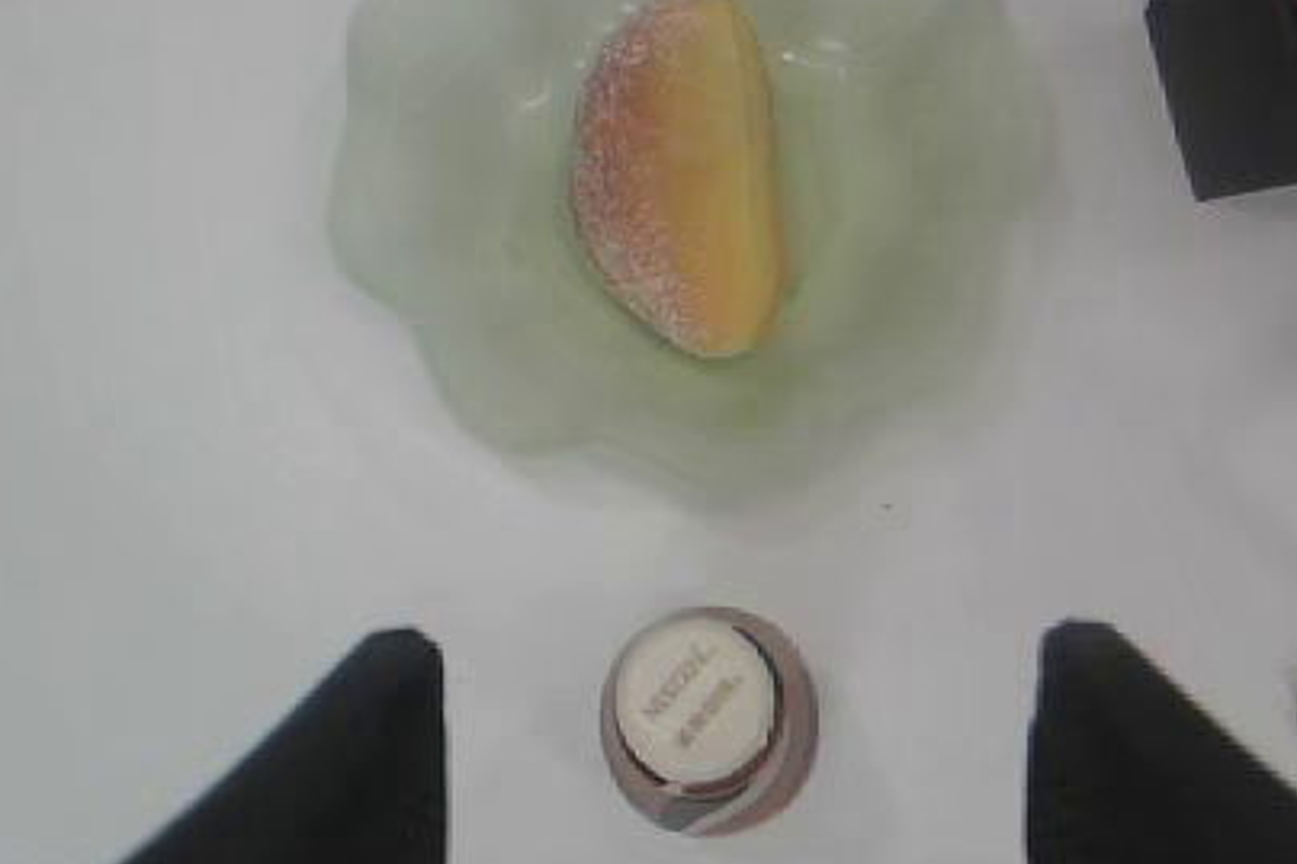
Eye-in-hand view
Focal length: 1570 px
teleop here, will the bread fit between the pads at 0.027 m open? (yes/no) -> No
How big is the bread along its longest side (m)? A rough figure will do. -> 0.11 m
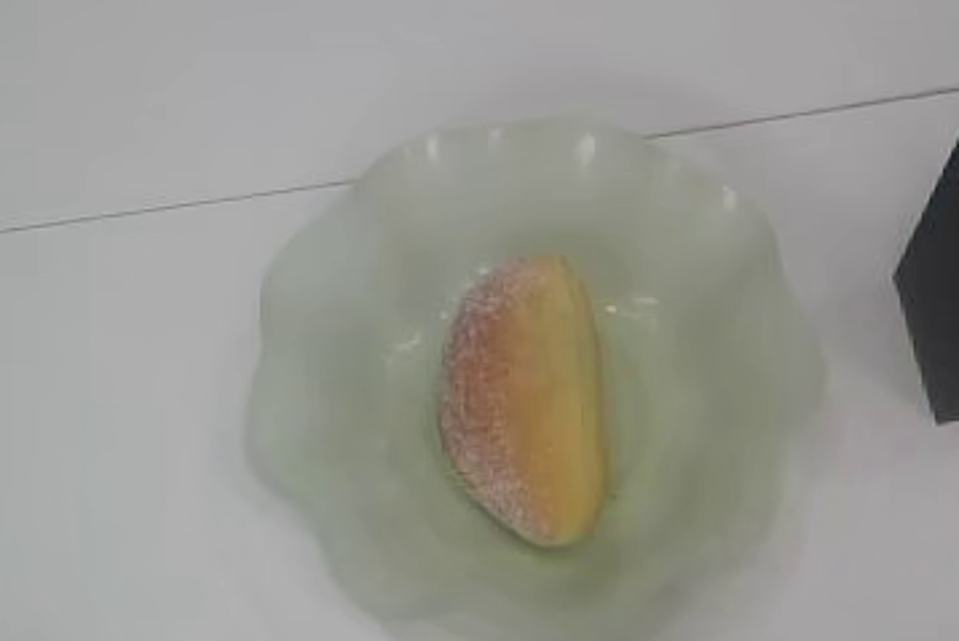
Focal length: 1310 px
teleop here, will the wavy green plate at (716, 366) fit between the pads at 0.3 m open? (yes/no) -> Yes
